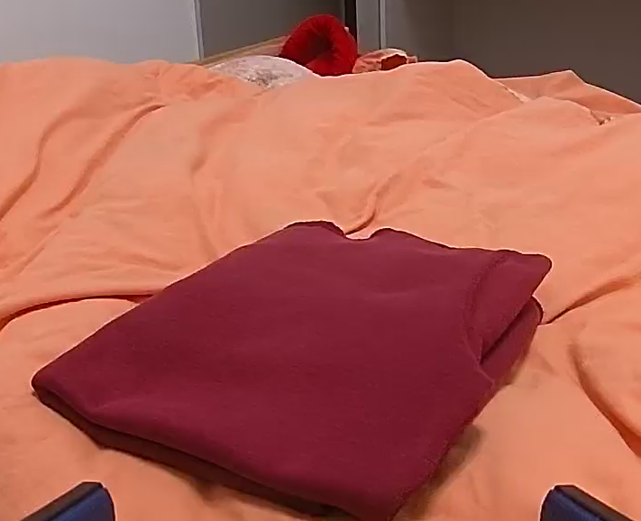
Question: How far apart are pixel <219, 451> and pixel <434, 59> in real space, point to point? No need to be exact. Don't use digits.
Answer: two hundred twenty centimetres

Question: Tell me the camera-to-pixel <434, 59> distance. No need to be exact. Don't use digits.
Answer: two hundred twenty-eight centimetres

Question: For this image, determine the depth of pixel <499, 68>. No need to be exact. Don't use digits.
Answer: two hundred thirty-four centimetres

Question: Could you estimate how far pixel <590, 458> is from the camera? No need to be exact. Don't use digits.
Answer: twenty-seven centimetres

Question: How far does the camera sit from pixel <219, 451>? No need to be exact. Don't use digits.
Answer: twenty-eight centimetres

